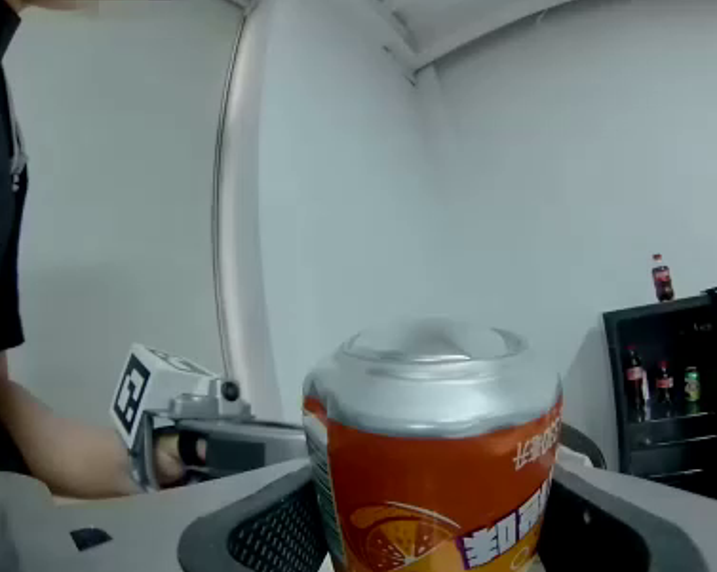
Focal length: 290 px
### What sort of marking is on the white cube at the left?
It has a black-and-white square marker pattern on its face.

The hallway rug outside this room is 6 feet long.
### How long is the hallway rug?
6 feet

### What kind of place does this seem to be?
A plain, white-walled indoor room

### Calculate the distance from the surface at (x=453, y=113) to the can @ (x=428, y=485).
~1829 millimetres.

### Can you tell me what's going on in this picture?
A gripper holds a drink can close to the camera in a white room, with a person's arm and another gripper device at the left and a dark shelf of drinks at the right.

### From the camera, how far is the can @ (x=428, y=485)?
~52 millimetres.

